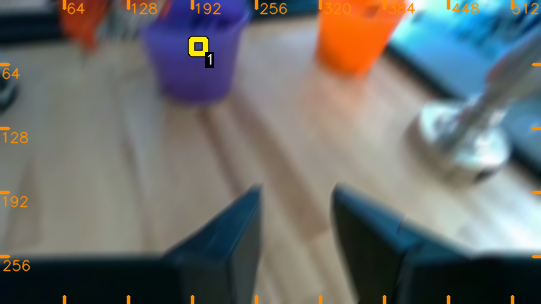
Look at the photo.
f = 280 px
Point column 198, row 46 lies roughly 27.5 cm from the fingertips.
